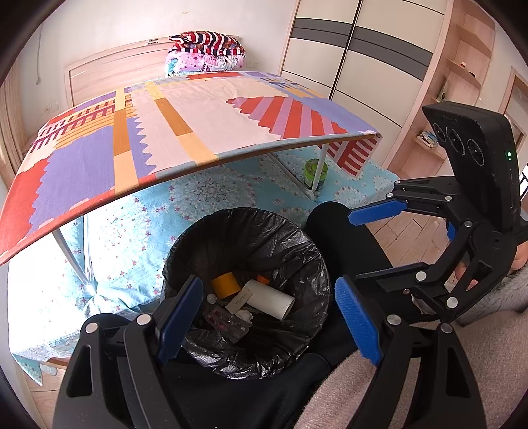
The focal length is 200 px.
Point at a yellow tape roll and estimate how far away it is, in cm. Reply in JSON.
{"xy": [226, 285], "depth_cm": 35.9}
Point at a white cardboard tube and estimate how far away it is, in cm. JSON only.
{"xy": [271, 299], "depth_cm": 36.0}
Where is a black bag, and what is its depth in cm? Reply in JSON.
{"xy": [297, 251], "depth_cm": 32.7}
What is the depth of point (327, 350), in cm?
20.7
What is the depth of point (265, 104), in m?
0.349
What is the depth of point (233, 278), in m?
0.375
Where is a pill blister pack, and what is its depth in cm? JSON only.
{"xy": [228, 323], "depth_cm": 33.5}
